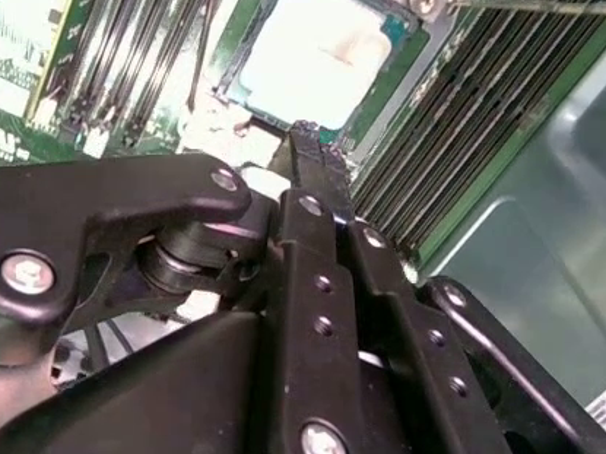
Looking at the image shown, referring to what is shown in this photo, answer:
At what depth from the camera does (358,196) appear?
0.239m

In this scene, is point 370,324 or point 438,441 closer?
point 438,441

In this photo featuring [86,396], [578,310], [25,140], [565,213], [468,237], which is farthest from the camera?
[468,237]

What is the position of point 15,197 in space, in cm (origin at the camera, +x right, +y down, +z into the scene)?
(-4.0, -0.4, 7.8)

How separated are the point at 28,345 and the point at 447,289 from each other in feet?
0.277

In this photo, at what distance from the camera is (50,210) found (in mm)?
80

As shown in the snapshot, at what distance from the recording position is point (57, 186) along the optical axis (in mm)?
85

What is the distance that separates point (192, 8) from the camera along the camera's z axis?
0.640 ft

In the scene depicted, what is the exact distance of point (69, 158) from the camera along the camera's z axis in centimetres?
22.7

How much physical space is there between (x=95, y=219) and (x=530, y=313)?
0.516 ft

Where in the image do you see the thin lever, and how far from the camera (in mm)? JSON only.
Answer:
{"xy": [539, 6], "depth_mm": 155}

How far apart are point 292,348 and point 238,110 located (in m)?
0.152

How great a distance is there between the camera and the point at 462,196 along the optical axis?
240 mm

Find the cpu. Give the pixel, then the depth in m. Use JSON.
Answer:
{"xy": [321, 41], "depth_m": 0.198}

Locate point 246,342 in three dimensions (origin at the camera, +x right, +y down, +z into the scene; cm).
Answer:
(-0.8, 1.7, 8.3)

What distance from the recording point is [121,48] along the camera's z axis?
20.0 centimetres

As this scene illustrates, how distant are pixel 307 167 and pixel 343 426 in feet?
0.280

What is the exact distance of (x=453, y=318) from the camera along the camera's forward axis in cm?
11.5

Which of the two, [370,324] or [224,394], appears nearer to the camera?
[224,394]
